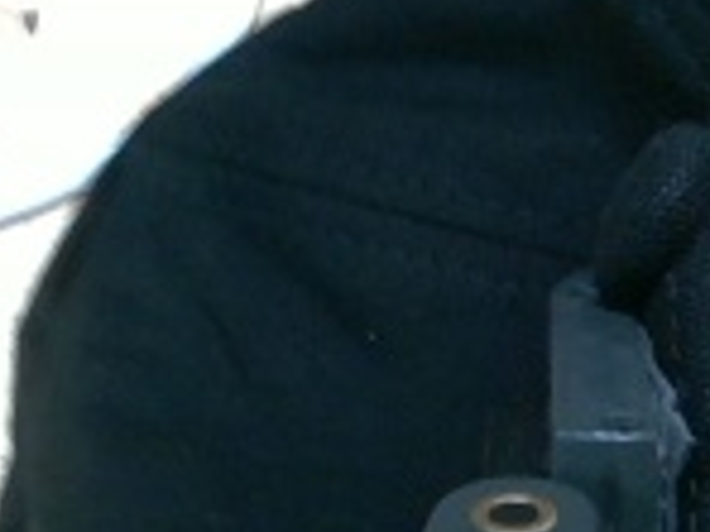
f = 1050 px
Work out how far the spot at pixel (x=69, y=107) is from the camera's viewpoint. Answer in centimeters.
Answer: ~22.7 cm.
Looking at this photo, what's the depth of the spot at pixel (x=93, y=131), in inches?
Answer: ~8.8 in.
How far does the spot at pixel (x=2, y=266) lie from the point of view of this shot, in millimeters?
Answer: ~211 mm.
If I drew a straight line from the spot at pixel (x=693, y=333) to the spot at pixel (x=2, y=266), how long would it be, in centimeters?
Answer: ~15.1 cm.
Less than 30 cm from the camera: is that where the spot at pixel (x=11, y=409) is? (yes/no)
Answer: Yes.
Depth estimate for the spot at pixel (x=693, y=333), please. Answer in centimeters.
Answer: ~9.4 cm.
